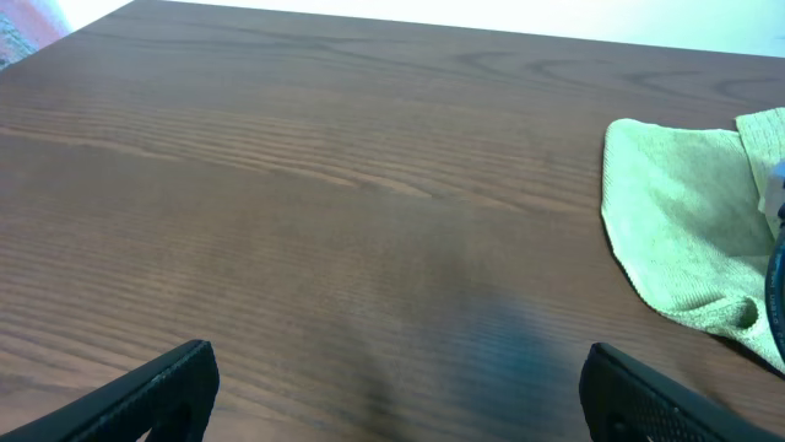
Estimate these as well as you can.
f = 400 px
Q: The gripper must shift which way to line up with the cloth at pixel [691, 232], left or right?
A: right
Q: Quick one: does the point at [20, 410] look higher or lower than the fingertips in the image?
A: lower
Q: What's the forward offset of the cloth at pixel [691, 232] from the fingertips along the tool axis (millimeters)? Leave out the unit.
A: 187
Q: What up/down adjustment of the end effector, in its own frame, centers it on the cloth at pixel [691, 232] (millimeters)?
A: 63 down
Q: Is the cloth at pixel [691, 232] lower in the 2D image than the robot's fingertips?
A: no
